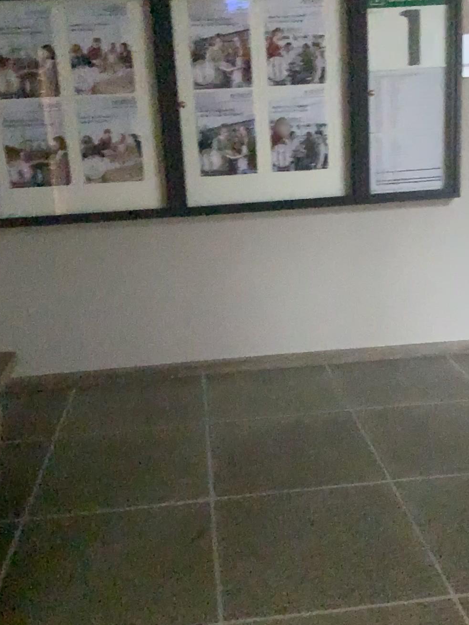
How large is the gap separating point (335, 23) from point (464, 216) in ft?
4.03

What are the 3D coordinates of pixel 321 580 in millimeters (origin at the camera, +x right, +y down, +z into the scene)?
(262, 804, 2308)

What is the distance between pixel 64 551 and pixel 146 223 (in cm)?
188

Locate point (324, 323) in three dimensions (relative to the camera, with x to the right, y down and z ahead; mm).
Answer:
(498, 60, 4163)

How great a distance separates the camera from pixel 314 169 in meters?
3.93

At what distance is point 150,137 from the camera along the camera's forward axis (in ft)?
12.5

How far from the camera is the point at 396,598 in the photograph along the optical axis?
220cm

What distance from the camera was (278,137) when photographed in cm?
387

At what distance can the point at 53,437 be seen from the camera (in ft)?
11.2

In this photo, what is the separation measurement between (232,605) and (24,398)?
195 centimetres

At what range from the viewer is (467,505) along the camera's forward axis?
8.72 ft

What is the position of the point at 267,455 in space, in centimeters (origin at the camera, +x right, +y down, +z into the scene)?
(14, 59, 314)

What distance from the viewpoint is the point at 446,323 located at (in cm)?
420

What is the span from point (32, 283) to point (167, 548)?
192cm

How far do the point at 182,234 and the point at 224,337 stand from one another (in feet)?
2.01

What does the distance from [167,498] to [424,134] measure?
7.56 ft

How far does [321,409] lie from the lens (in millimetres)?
3567

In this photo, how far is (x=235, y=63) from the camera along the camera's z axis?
3.76 m
